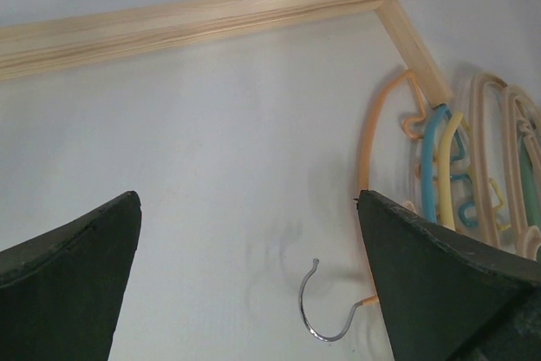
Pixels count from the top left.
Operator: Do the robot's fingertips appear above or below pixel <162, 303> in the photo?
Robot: above
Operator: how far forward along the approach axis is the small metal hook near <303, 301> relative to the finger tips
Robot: 1.2 centimetres
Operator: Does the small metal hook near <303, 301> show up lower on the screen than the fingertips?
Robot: yes
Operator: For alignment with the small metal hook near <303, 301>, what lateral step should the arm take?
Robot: right by 4.0 centimetres
